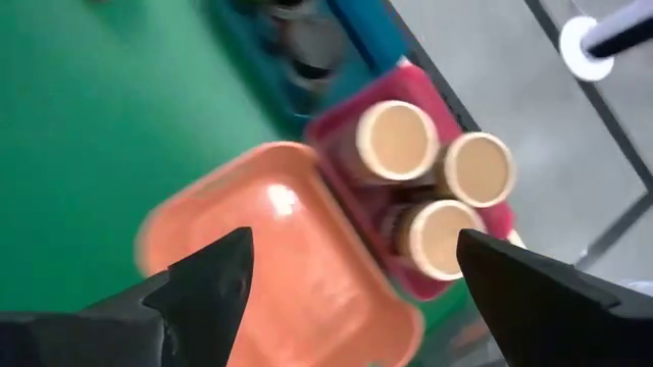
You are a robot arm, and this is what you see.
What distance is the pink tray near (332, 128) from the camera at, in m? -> 0.282
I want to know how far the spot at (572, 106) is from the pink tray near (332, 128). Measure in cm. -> 166.3
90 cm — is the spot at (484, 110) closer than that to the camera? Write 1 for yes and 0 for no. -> 0
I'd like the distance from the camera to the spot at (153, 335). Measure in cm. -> 5.5
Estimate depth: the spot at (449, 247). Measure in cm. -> 24.0
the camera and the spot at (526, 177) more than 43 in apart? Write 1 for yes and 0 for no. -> 1
